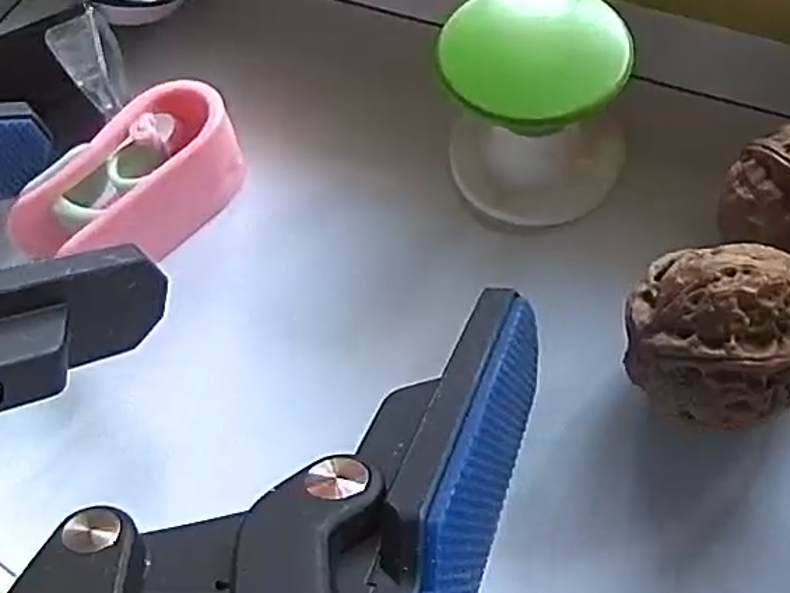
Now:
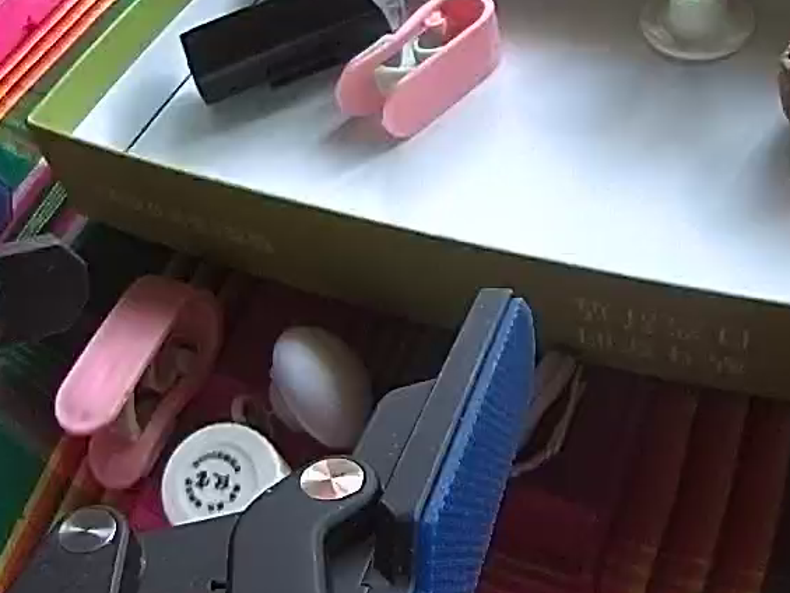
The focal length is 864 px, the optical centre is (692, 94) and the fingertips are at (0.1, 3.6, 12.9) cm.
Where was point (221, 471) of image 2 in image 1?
out of view
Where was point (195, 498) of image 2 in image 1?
out of view
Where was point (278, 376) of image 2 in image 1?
out of view
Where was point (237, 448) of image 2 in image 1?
out of view
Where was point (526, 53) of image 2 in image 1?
[282, 177]
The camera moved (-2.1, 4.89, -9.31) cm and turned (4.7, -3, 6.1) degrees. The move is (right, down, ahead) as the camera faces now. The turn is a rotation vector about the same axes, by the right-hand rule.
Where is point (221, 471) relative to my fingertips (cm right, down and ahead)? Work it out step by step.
Same point in image 1: out of view, so can't triangulate
Estimated depth ~ 13.4 cm
Right of the camera ~ -8.9 cm
Down from the camera ~ 7.1 cm
Offset = (right, down, depth) - fingertips = (-8.9, 7.1, 13.4) - (0.1, 3.6, 12.9) = (-9.0, 3.5, 0.5) cm
Between the fingers? no
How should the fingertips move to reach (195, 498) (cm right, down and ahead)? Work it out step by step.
Same point in image 1: out of view, so can't triangulate
Estimated depth ~ 12.9 cm
Right of the camera ~ -9.3 cm
Down from the camera ~ 7.6 cm
Offset = (right, down, depth) - fingertips = (-9.3, 7.6, 12.9) - (0.1, 3.6, 12.9) = (-9.4, 4.0, 0.0) cm
Between the fingers? no
